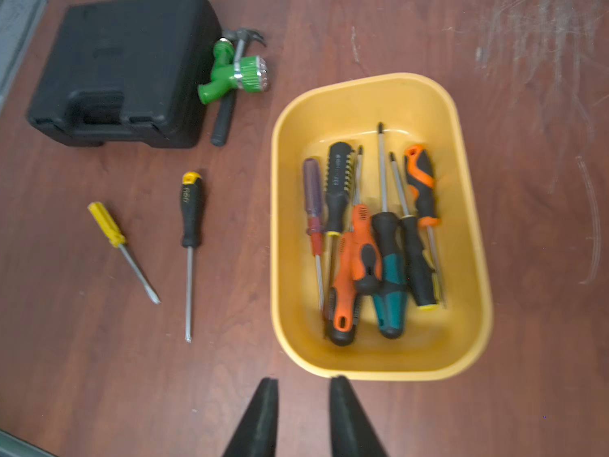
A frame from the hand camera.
Would a gripper nudging the rounded yellow storage box located at (473, 219) straight to the image's closest side edge push it left or right?
Right.
From the wrist camera's view, if the gripper slides left, is it moving away from or toward the orange-and-black handle located at (419, 185)?
Away from.
When the wrist drifts right in the image from above the orange-and-black handle located at (419, 185), is it going toward or away from the purple-and-red handle located at (314, 198)?
Away from.
